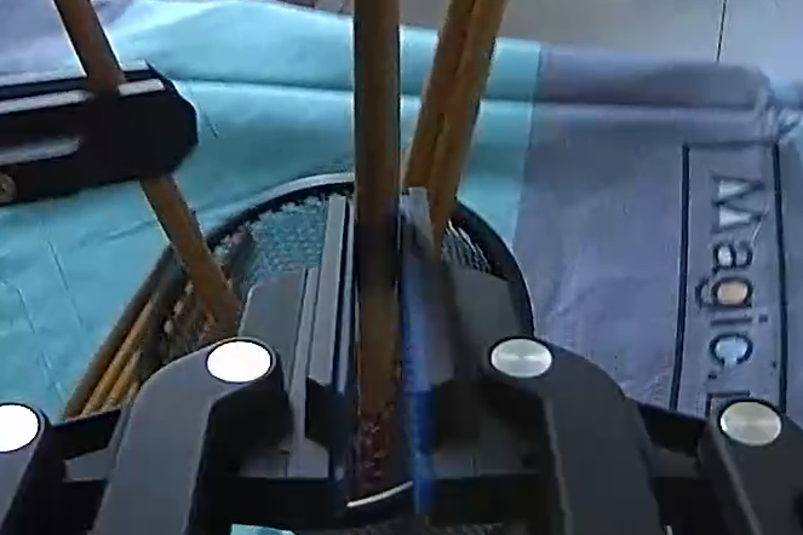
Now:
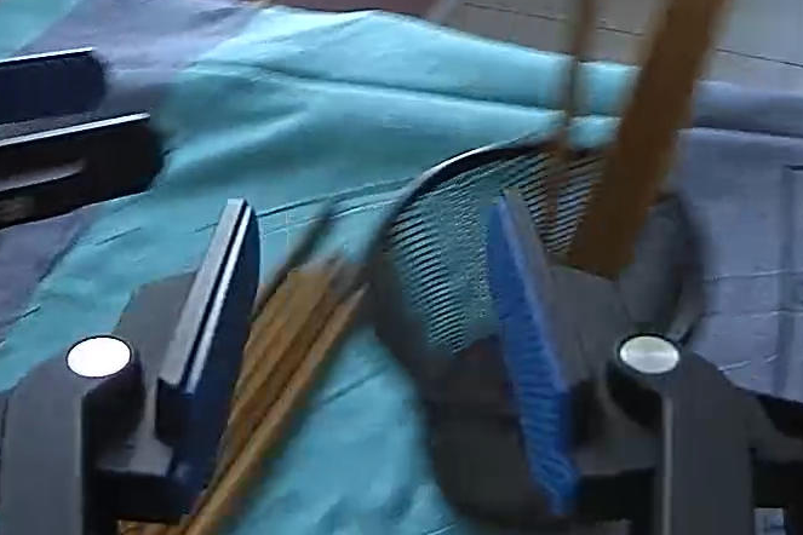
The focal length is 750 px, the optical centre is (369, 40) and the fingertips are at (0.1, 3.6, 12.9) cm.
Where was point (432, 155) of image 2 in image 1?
[297, 157]
